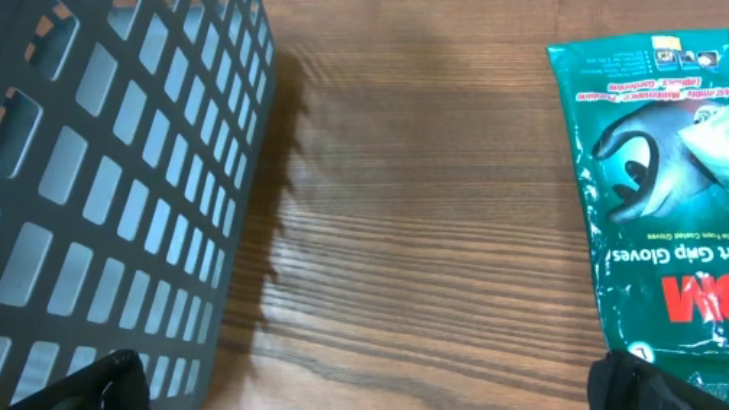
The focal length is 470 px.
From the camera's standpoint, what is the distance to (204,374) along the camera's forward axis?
320 millimetres

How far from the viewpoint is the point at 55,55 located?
0.161m

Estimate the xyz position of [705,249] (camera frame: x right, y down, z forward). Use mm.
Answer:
(230, 30, 307)

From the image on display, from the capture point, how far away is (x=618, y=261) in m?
0.314

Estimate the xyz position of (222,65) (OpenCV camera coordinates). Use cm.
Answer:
(-8.7, -8.5, 29.1)

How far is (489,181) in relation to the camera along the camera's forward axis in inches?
14.47

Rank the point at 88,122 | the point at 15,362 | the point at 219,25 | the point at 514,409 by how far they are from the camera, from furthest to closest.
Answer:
the point at 514,409
the point at 219,25
the point at 88,122
the point at 15,362

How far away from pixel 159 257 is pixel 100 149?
73 mm

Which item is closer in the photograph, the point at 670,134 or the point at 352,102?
the point at 670,134

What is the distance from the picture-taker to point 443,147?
0.386 metres

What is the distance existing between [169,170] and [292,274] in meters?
0.150

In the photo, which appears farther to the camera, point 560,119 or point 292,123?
point 292,123

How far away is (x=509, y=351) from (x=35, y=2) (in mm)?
313

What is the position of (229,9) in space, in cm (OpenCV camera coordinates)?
(-8.4, -12.2, 29.4)

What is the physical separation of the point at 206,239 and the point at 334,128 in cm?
16.2

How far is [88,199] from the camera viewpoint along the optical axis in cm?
18.4

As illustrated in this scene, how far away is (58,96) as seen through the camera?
164mm

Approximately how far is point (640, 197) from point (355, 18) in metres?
0.296

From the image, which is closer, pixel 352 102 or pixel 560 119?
pixel 560 119

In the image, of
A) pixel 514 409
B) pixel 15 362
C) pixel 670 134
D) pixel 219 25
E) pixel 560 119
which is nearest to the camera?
pixel 15 362

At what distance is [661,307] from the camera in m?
0.300

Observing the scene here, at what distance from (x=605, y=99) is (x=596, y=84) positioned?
0.049 feet

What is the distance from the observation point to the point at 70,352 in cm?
18.2
